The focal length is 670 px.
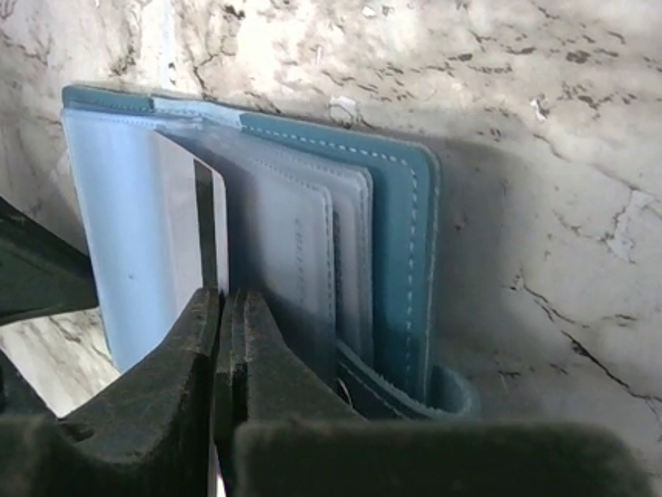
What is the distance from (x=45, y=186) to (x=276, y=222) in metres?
0.149

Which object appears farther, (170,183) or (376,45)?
(170,183)

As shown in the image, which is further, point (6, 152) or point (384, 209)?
point (6, 152)

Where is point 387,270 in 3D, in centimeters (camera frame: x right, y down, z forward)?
(1.1, 0.4, 13.8)

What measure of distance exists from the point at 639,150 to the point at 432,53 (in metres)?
0.039

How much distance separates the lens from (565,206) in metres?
0.115

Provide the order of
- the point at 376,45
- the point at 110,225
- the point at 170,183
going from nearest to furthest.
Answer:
1. the point at 376,45
2. the point at 170,183
3. the point at 110,225

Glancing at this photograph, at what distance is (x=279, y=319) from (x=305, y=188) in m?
0.035

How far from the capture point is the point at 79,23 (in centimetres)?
20.1

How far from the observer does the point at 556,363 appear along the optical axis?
126mm

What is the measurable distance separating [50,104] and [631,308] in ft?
0.664

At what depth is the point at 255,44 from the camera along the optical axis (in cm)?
15.1

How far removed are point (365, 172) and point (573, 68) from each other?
43mm

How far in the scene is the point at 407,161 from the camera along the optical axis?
0.125m

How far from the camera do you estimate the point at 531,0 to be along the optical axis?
0.351 feet

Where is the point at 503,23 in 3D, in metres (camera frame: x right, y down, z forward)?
(0.028, -0.037, 0.111)

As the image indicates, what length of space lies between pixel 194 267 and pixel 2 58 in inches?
5.60

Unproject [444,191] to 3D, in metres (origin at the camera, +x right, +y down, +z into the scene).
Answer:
(0.021, -0.011, 0.130)

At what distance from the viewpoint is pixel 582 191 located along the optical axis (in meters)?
0.112

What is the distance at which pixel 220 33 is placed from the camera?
0.158 meters

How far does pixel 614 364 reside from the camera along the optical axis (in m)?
0.118

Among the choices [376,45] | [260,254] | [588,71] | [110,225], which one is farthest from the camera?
[110,225]
